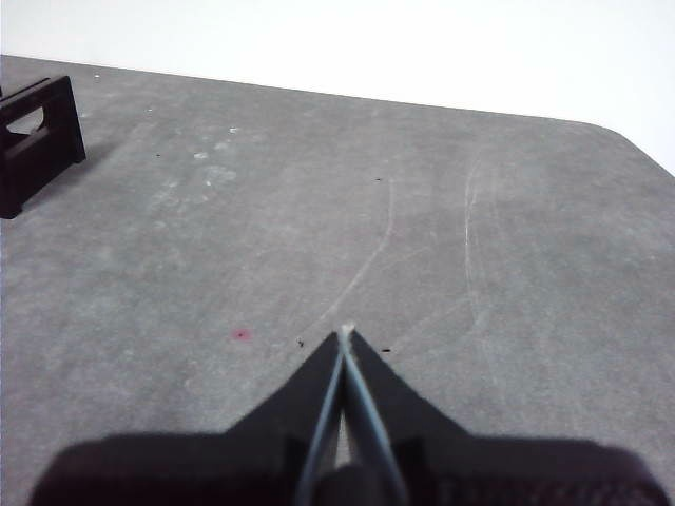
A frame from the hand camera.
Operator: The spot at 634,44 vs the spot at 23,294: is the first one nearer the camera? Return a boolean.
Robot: false
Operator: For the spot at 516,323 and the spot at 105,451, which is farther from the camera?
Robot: spot at 516,323
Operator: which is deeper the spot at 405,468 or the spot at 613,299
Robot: spot at 613,299
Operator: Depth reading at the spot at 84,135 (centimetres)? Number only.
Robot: 50.4
